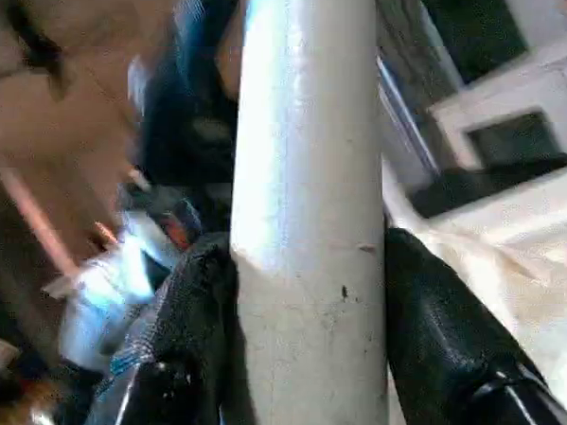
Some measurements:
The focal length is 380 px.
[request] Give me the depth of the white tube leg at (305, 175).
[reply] 8.5 cm
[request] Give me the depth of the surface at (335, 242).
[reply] 8.2 cm
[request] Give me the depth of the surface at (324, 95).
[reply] 8.8 cm
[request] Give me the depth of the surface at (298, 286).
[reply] 7.9 cm
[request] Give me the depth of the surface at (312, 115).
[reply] 8.8 cm
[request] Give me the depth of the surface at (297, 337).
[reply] 7.6 cm
